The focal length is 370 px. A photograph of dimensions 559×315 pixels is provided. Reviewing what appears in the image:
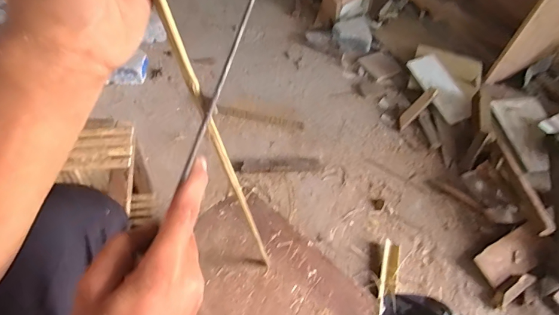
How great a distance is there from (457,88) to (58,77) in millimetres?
1237

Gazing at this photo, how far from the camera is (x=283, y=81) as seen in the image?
3.975ft

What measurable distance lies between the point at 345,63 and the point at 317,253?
85.0cm

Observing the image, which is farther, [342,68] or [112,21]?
[342,68]

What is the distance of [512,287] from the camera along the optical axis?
83.6cm

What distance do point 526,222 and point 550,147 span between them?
236mm

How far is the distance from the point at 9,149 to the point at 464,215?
1008mm

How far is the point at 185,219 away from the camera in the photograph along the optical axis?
24.3 cm

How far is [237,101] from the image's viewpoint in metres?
1.095

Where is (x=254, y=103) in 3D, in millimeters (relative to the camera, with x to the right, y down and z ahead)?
(-74, -160, 1106)

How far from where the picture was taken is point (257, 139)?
1.048m

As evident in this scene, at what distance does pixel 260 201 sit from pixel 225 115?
1.488ft

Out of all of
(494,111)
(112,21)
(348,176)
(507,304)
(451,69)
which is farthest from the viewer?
(451,69)

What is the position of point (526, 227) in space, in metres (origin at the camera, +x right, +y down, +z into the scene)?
(0.612, 0.172, 0.915)

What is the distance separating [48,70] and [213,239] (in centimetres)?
46.5

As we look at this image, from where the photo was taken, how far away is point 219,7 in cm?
140.8

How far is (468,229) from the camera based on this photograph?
94.6 cm

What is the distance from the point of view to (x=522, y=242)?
0.896m

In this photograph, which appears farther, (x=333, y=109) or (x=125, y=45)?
(x=333, y=109)

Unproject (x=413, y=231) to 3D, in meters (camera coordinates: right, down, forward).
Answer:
(0.339, 0.186, 0.933)

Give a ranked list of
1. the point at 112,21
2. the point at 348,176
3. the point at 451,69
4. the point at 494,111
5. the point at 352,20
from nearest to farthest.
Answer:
1. the point at 112,21
2. the point at 348,176
3. the point at 494,111
4. the point at 451,69
5. the point at 352,20

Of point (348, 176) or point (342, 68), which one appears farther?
point (342, 68)

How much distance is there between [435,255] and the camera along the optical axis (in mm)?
895
